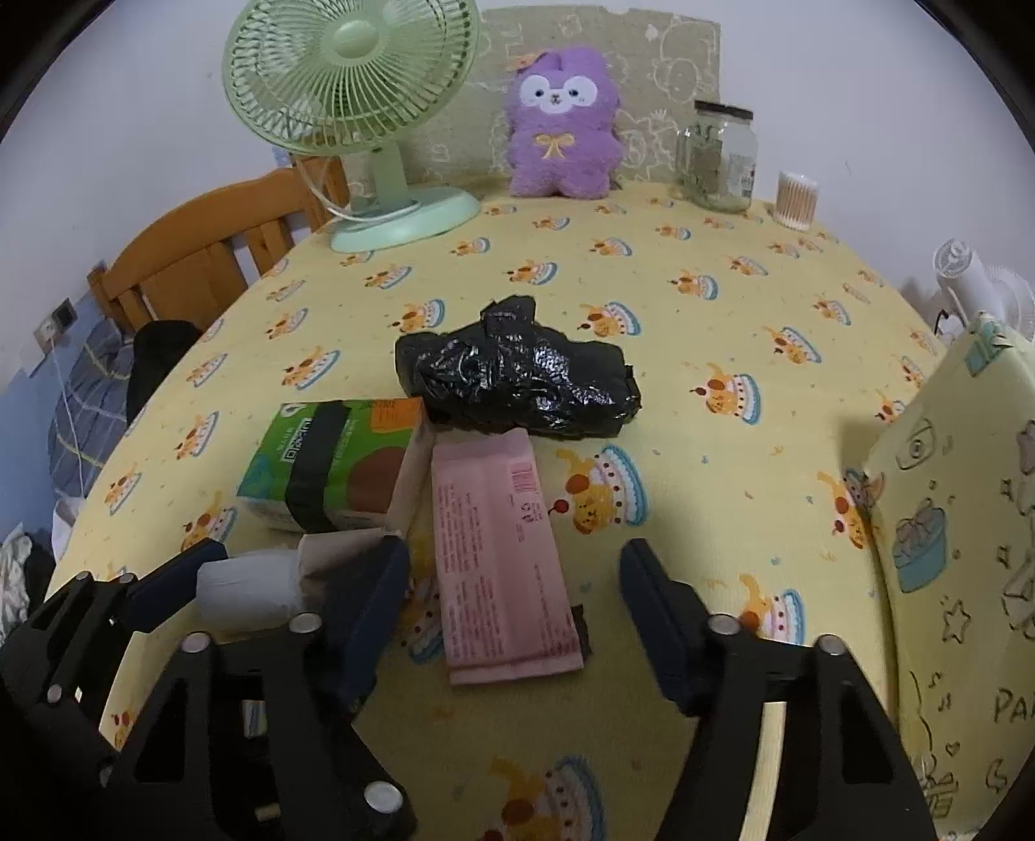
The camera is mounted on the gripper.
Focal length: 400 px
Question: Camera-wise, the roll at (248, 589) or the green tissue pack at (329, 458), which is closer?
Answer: roll

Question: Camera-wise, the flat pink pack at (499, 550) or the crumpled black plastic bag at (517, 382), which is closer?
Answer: flat pink pack

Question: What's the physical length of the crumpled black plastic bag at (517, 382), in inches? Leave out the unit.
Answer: 3.9

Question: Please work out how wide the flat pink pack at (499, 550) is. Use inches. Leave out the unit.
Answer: 1.5

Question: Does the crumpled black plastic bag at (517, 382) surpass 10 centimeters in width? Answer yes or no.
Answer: no

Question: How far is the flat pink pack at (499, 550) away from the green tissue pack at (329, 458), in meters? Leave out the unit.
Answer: 0.069

